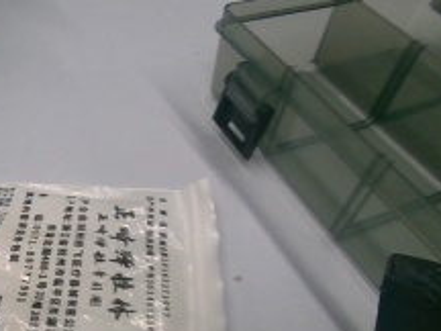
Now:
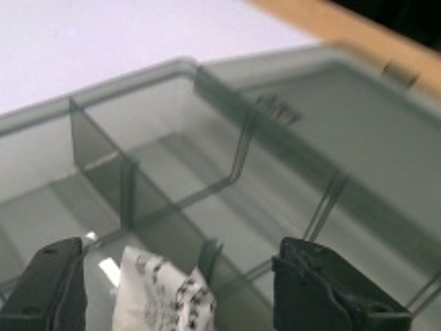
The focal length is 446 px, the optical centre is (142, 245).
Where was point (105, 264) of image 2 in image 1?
hidden
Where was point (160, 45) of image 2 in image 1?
out of view
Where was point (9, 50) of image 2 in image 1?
out of view
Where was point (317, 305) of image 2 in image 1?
on the gripper
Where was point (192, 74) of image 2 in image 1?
out of view
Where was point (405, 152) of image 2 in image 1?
out of view
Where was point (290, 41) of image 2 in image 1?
out of view
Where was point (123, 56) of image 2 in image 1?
out of view
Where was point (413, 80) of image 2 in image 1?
out of view
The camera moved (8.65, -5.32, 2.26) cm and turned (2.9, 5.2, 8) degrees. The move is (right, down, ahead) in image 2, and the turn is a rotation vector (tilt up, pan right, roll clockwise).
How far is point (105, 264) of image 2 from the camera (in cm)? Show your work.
Same point in image 1: hidden, so can't triangulate
Depth by eye ≈ 18.5 cm
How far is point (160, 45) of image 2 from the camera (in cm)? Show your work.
Same point in image 1: out of view, so can't triangulate
Depth by eye ≈ 30.4 cm
